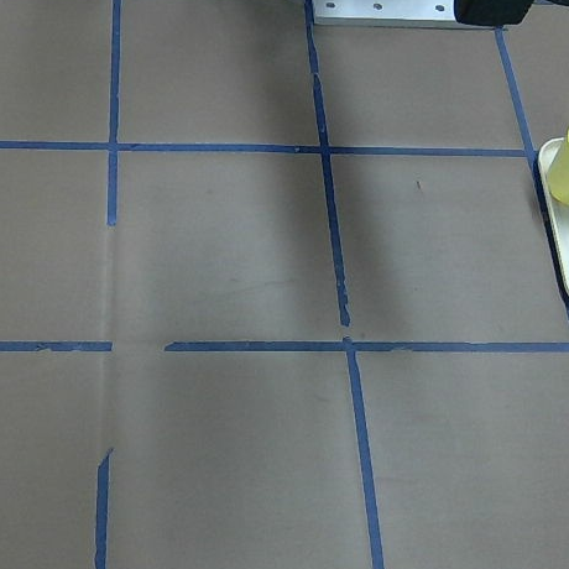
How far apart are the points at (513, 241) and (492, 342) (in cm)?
12.8
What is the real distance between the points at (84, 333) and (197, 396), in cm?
12.9
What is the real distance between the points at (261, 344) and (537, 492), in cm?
28.8
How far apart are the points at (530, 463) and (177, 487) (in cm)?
33.4
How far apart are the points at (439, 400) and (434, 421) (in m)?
0.021
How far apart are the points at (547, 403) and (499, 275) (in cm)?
14.1
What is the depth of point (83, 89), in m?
1.003
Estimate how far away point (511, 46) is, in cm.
107.4
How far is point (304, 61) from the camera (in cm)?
104.3
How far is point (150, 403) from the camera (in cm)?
82.8
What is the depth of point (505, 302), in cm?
89.9
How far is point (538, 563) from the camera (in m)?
0.769
